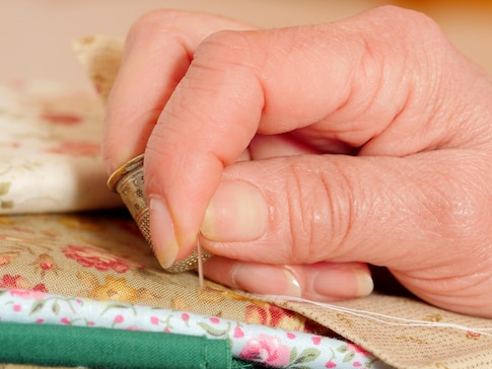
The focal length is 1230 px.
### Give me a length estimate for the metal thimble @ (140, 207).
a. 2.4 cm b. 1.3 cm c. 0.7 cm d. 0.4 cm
a

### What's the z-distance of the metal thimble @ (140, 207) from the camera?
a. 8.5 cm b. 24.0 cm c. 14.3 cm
b

